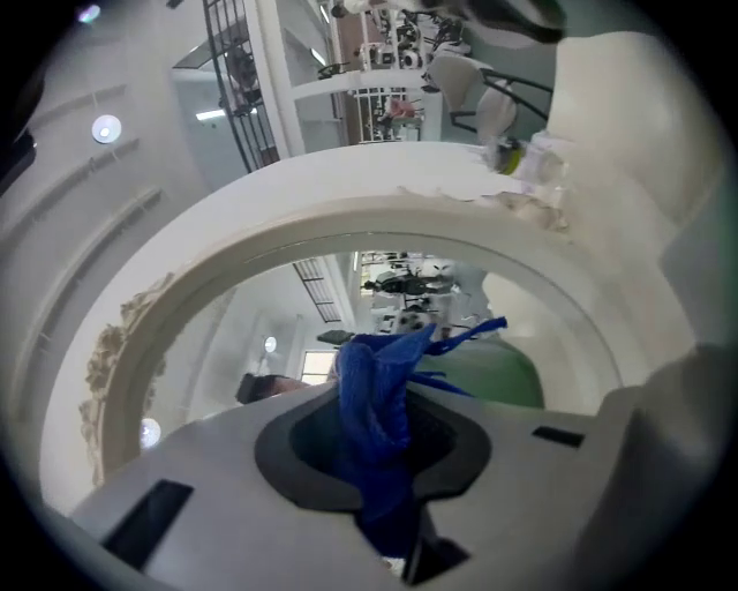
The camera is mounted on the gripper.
What's the straight distance from the spot at (399, 429) over to the spot at (484, 403)? Measure in cm.
Answer: 4.4cm
Determine the distance from the spot at (360, 433) to the spot at (471, 412). Measure in cm.
Answer: 5.3cm
Calculate the distance from the spot at (352, 367) to the spot at (362, 369). Measure in cm.
Answer: 0.5cm
